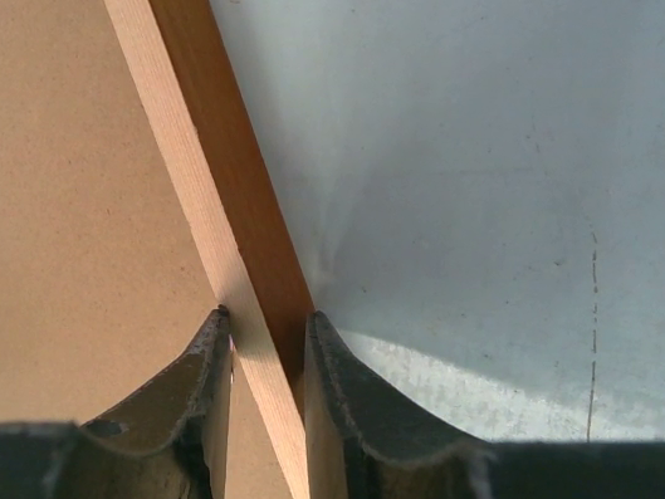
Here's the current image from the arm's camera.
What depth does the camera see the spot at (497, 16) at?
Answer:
Its depth is about 10.5 centimetres.
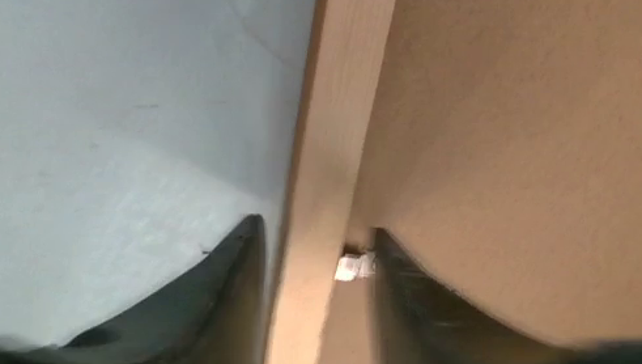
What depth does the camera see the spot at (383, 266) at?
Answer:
Its depth is about 11.8 centimetres.
